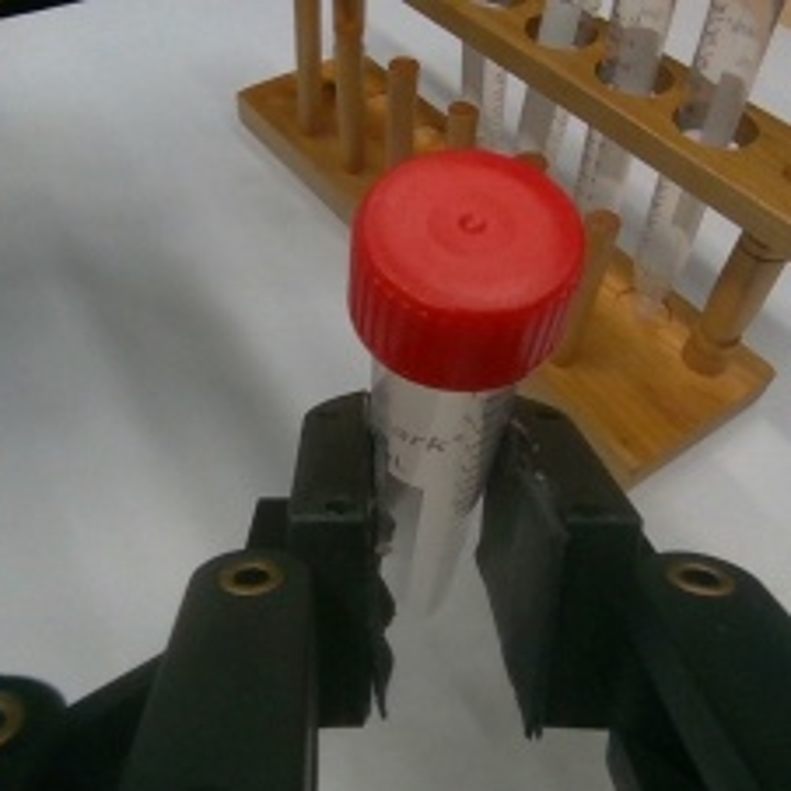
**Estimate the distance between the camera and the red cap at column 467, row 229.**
Approximately 5.6 centimeters.

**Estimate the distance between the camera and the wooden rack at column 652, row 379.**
Approximately 24.4 centimeters.

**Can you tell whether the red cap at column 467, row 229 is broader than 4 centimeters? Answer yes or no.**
No.

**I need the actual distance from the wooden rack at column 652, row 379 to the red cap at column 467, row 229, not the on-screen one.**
Approximately 20.7 centimeters.

